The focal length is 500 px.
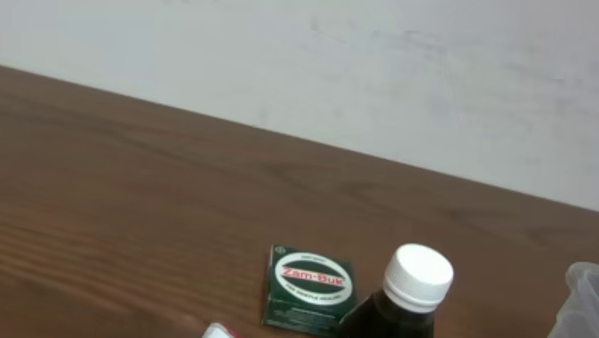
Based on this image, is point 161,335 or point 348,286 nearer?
point 161,335

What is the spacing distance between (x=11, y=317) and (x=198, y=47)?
0.39 m

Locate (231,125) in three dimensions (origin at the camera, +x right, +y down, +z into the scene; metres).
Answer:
(-0.085, -0.053, 0.610)

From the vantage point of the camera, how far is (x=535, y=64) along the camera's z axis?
1.877ft

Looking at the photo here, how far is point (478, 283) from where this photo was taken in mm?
440

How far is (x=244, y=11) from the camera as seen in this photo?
1.863 feet

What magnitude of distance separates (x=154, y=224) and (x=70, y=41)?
324mm

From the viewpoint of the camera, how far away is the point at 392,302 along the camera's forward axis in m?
0.25

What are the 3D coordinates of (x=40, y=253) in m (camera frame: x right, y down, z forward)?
(-0.187, 0.061, 0.337)

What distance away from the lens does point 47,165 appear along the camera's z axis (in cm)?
43.9

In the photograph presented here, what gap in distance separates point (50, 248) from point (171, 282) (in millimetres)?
93

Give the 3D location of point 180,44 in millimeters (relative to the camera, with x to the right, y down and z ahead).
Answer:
(-143, -146, 588)

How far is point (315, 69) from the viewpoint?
591 millimetres

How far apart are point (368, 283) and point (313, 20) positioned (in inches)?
12.16

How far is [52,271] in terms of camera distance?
32.5cm

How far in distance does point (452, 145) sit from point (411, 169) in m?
0.06

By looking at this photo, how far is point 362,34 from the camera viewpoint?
57.0 cm

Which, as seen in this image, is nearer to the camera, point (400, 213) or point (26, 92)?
point (400, 213)

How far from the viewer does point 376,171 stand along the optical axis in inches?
23.41

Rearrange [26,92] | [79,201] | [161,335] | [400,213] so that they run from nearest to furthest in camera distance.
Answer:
[161,335] < [79,201] < [400,213] < [26,92]

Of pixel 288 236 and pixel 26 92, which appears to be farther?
pixel 26 92

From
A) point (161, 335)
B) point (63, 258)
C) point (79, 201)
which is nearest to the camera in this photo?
point (161, 335)

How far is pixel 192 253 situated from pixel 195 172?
130 mm
